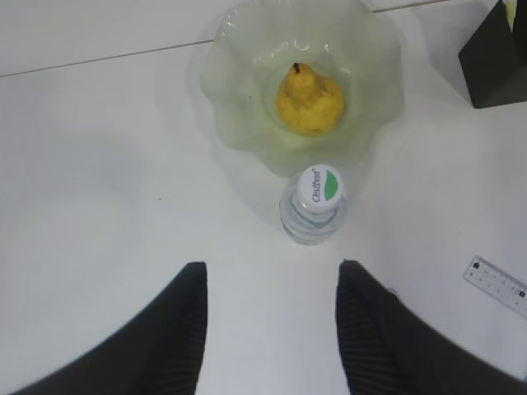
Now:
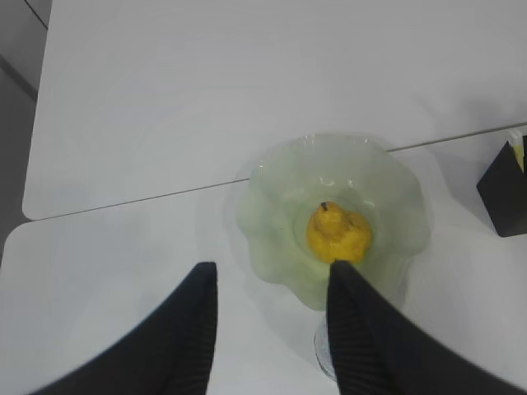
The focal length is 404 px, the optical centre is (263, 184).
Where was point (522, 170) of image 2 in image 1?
[511, 30]
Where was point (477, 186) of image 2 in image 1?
[458, 54]
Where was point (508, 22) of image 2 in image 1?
out of view
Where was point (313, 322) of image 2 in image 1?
[279, 187]
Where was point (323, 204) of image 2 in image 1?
[295, 65]
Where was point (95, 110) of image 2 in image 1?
out of view
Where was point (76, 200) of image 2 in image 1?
[17, 58]
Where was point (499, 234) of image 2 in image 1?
[474, 106]
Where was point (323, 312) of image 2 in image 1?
[289, 180]
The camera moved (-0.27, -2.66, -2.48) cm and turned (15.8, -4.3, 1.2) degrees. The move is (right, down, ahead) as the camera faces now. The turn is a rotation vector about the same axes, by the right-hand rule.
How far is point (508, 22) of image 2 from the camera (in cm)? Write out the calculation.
Match in image 1: out of view, so can't triangulate
Depth ≈ 63.7 cm
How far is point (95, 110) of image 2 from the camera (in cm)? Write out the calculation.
Match in image 1: out of view, so can't triangulate
Depth ≈ 67.3 cm
